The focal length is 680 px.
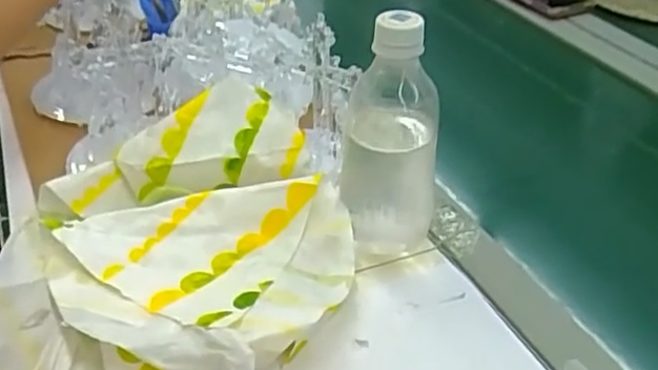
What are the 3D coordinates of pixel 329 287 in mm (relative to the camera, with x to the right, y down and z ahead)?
(0, 67, 443)

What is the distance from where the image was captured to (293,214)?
495 millimetres

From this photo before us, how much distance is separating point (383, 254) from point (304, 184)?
79 mm

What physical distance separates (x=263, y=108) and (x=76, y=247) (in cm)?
17.5

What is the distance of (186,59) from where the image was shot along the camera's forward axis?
1.863 feet

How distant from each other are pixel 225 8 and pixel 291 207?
29.2 centimetres

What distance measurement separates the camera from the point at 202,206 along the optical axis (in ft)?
1.58

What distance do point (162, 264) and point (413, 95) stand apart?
0.20 meters

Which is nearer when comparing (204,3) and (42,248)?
(42,248)

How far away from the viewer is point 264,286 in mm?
430

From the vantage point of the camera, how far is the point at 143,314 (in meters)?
0.41

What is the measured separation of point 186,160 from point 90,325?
16.7 cm

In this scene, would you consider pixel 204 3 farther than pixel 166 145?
Yes

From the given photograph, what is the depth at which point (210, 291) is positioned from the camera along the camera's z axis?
42.9 cm

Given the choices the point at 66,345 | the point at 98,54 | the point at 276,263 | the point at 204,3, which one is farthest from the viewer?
the point at 204,3

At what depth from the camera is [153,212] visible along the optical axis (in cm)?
47.9

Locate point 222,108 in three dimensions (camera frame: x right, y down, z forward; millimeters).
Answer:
(-83, -59, 536)

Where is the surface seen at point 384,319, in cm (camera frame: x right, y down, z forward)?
(3.7, 9.0, 44.8)

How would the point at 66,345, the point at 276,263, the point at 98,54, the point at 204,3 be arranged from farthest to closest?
1. the point at 204,3
2. the point at 98,54
3. the point at 276,263
4. the point at 66,345

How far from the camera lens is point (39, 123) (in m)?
0.66

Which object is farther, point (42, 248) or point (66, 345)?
point (42, 248)

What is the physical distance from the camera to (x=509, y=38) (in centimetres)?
86.5

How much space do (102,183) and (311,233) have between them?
167mm
